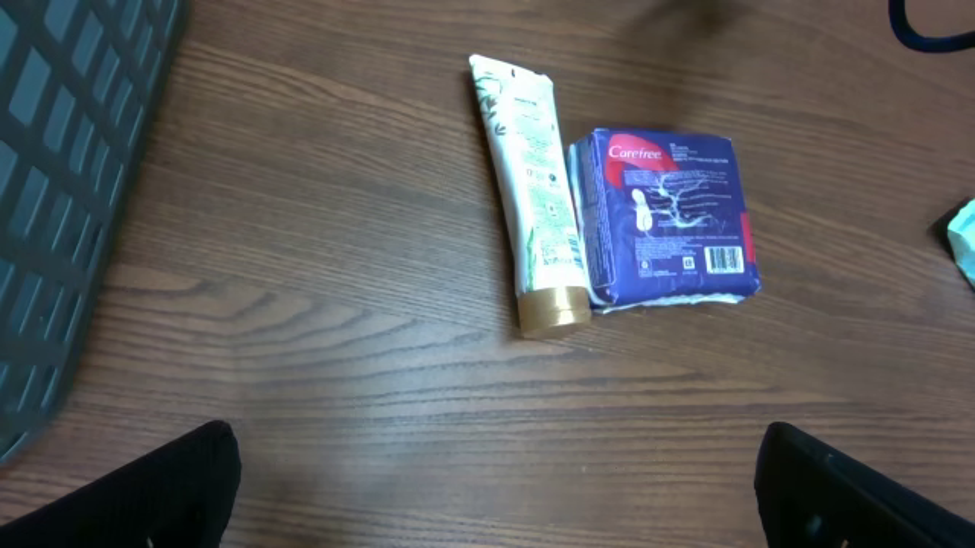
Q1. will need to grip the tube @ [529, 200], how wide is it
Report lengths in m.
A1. 0.048 metres

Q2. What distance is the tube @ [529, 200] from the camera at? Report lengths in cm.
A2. 33.3 centimetres

